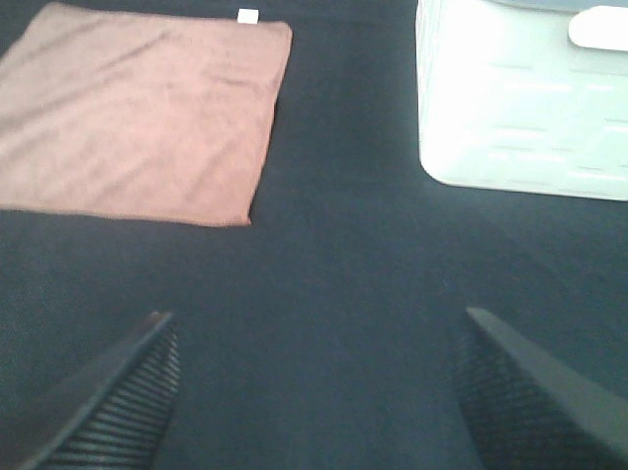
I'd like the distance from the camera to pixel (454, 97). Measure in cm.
~34.4 cm
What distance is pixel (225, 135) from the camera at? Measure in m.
~0.447 m
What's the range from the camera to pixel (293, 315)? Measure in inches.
~13.7 in
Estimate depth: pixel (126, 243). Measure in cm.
~38.1 cm
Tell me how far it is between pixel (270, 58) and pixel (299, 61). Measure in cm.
~3.0 cm
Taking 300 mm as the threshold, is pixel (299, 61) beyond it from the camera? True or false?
true
